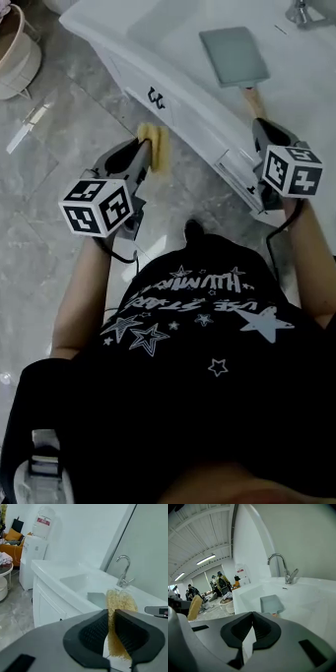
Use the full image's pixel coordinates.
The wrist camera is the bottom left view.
closer to camera (the point at [45, 576] vs the point at [89, 528]): the point at [45, 576]
true distance the point at [63, 581] to the yellow sponge located at [119, 605]: 42.5cm
the yellow sponge located at [119, 605] distance from viewpoint: 11.3cm
the point at [162, 548] range from camera: 45.0cm
distance from the point at [146, 539] to the point at [97, 504]: 74.4cm
distance camera to the point at [62, 549]: 104.7cm
the point at [146, 539] depth: 53.3cm
